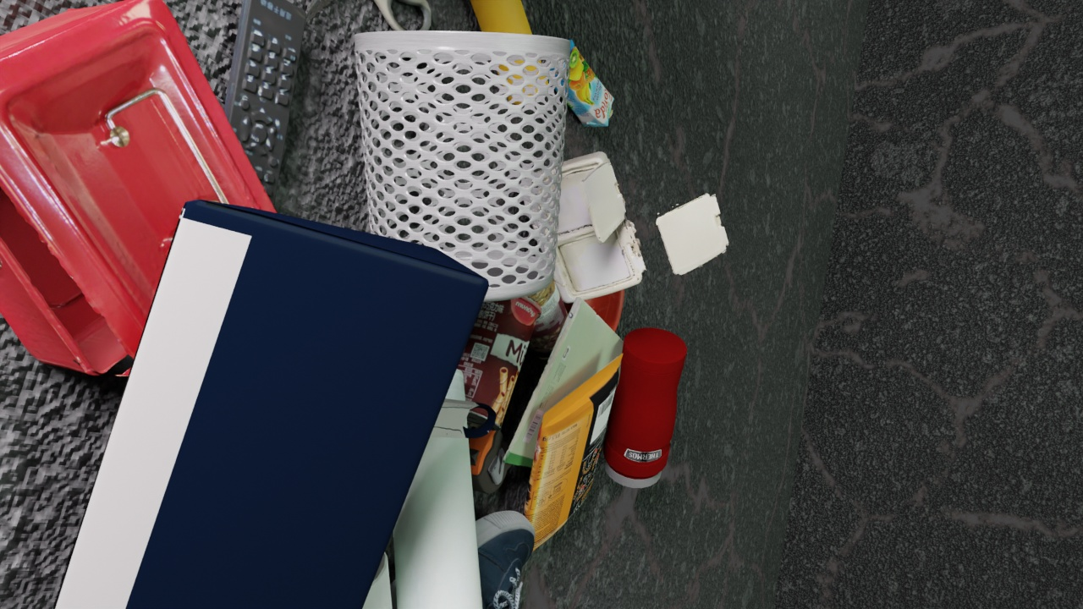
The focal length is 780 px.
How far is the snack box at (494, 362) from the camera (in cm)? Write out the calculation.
Opposite edges: (536, 304), (496, 424)
Real span across the view ≈ 11.8 cm
Span in pixels = sqrt((536 - 496)^2 + (424 - 304)^2) = 126 px
Depth = focal length * real span / span in pixels = 780 * 11.8 / 126 = 73.0 cm
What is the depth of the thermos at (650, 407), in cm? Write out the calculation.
Opposite edges: (658, 329), (630, 487)
Real span across the view ≈ 20.5 cm
Span in pixels = sqrt((658 - 630)^2 + (487 - 329)^2) = 160 px
Depth = focal length * real span / span in pixels = 780 * 20.5 / 160 = 99.9 cm
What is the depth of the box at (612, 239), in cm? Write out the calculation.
Opposite edges: (557, 232), (726, 233)
Real span across the view ≈ 16.6 cm
Span in pixels = sqrt((726 - 557)^2 + (233 - 232)^2) = 169 px
Depth = focal length * real span / span in pixels = 780 * 16.6 / 169 = 76.6 cm
